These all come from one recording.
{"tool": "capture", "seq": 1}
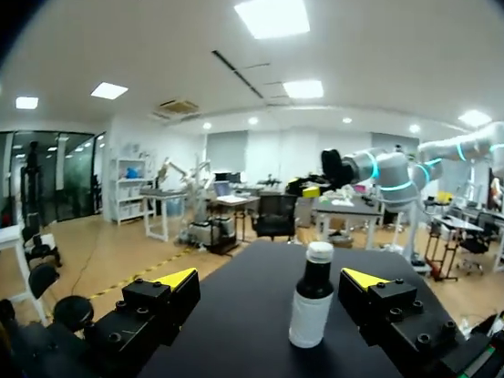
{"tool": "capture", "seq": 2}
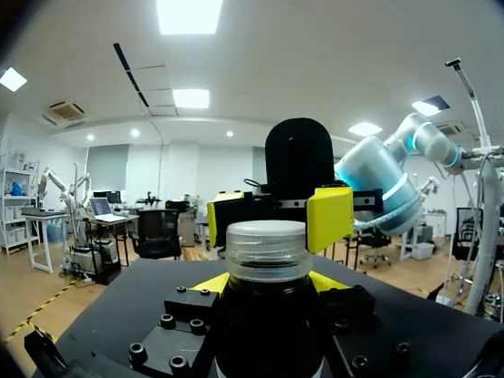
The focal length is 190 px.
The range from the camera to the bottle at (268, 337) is 0.07 metres.
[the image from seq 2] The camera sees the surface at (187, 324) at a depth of 0.06 metres.
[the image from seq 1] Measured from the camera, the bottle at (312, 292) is 0.24 metres away.
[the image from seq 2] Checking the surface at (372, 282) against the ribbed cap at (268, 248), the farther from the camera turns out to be the surface at (372, 282).
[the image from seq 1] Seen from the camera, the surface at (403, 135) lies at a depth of 2.79 metres.
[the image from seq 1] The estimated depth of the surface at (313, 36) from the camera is 1.24 metres.
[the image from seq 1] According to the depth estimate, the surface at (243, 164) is 4.23 metres from the camera.
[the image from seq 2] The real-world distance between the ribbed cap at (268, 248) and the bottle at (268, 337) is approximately 0.04 metres.
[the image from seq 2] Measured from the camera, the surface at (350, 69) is 1.54 metres away.
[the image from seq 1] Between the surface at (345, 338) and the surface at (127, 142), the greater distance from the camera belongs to the surface at (127, 142).
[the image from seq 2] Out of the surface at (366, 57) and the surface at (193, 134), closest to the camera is the surface at (366, 57).
